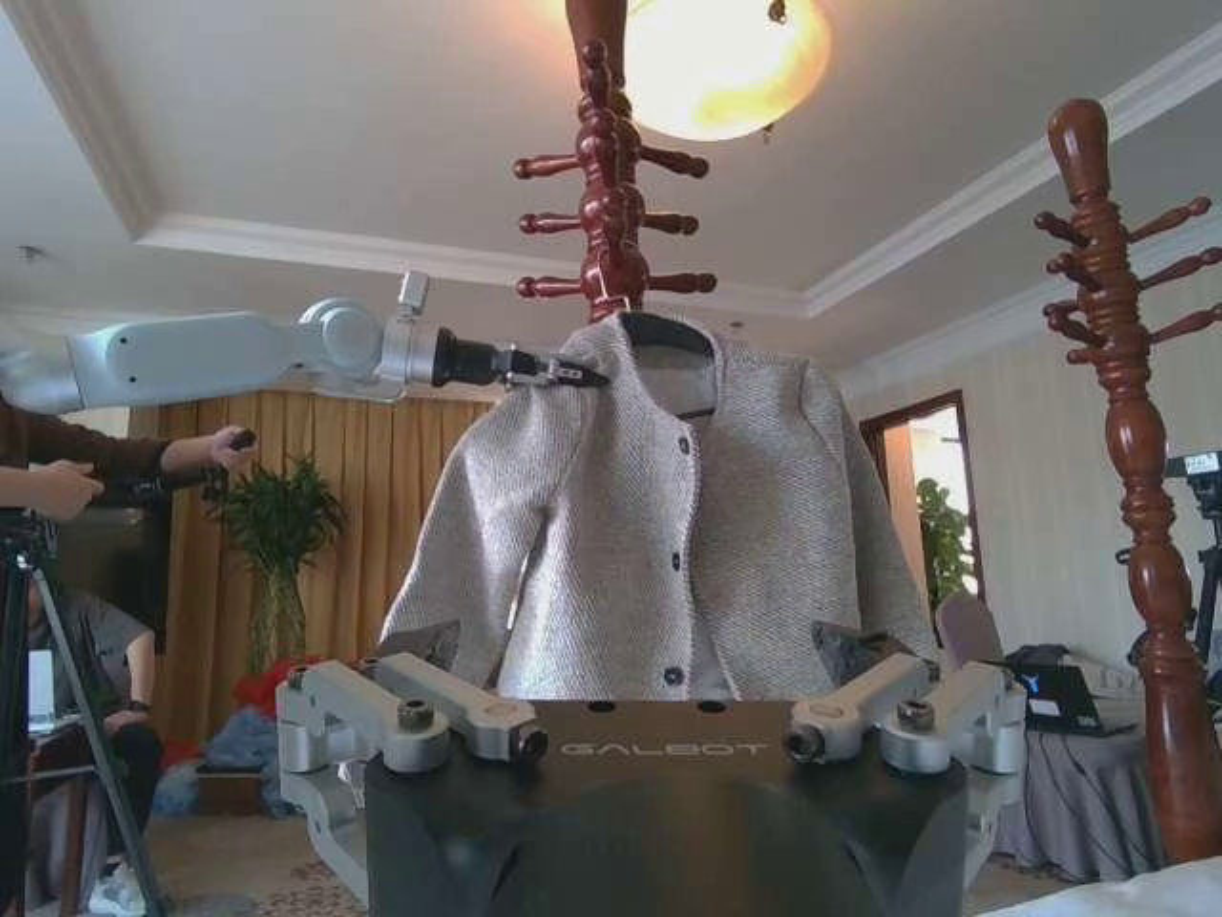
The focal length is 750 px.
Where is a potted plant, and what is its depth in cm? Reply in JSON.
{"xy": [277, 516], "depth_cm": 425.6}
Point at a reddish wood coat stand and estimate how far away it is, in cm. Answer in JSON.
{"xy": [1186, 765], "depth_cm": 112.6}
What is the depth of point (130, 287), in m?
3.738
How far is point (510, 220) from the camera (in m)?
3.381
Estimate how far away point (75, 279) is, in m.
3.621
